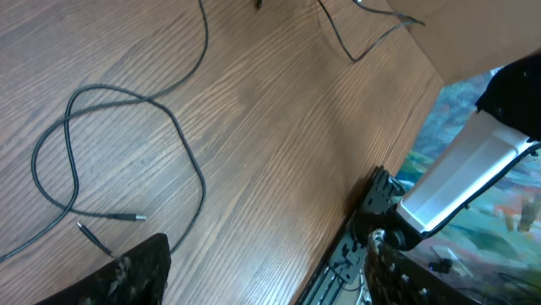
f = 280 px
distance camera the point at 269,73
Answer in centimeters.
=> 53.1 cm or so.
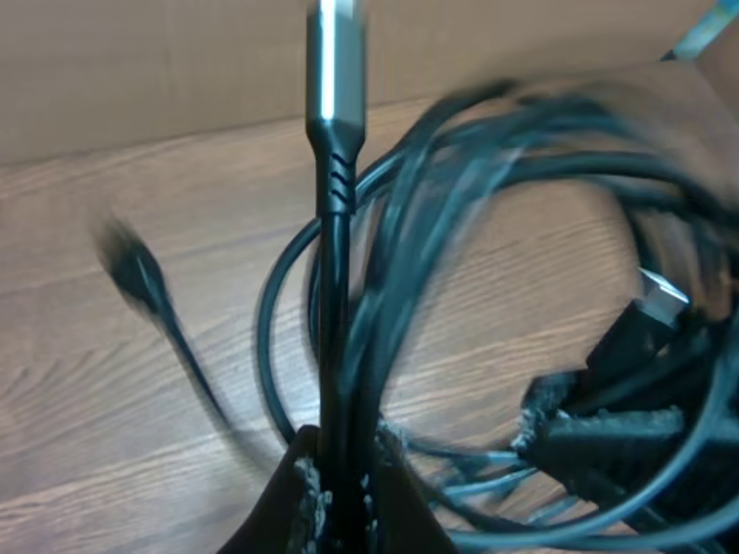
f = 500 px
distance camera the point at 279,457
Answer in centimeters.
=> 51.1 cm or so.
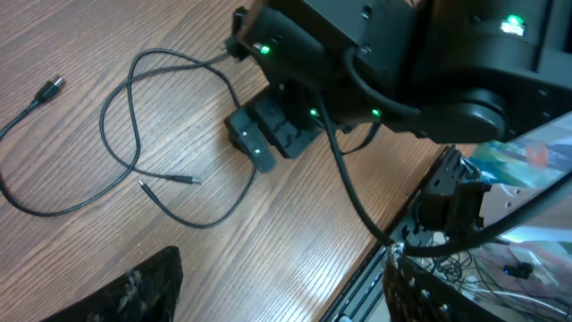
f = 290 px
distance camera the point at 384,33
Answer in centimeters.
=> 16.0 cm or so.
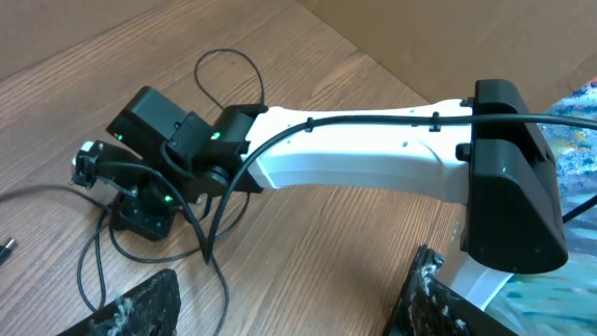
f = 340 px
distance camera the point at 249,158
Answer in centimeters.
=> 29.7 cm or so.
